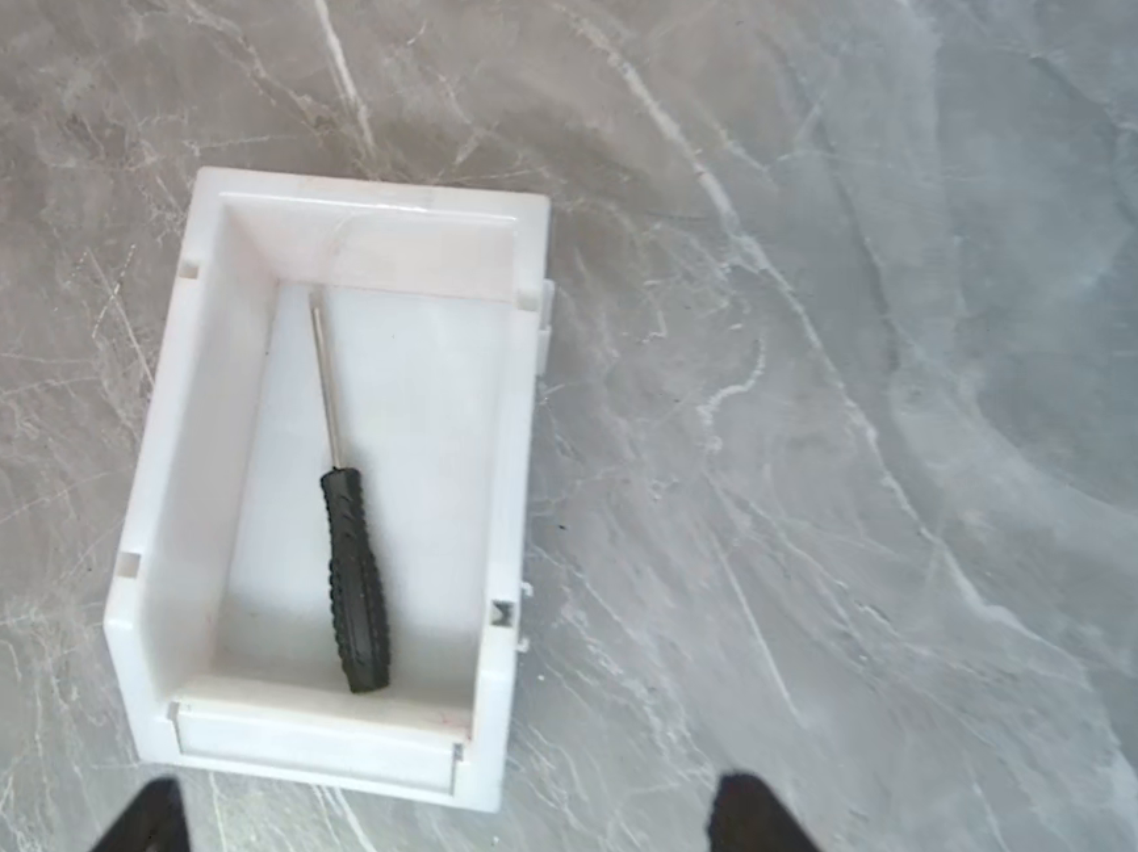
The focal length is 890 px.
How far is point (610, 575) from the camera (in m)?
0.33
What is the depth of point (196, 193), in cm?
30.9
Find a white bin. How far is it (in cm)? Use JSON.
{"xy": [423, 261], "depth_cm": 33.1}
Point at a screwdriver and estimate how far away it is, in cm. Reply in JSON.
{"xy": [363, 633], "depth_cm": 32.0}
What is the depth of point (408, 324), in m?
0.37
